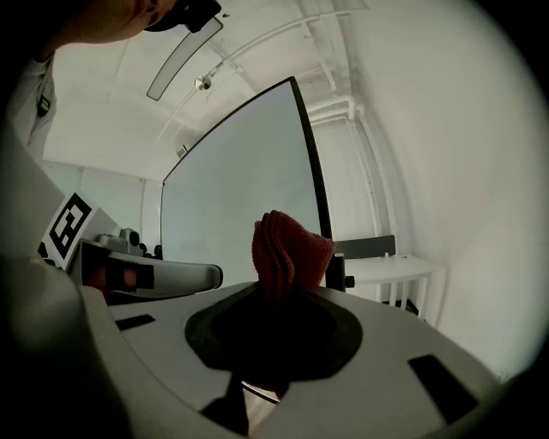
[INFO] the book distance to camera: Can't see any book.
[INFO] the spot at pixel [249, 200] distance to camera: 36.9 cm.
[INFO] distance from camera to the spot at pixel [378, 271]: 103.9 cm.
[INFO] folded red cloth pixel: [290, 243]
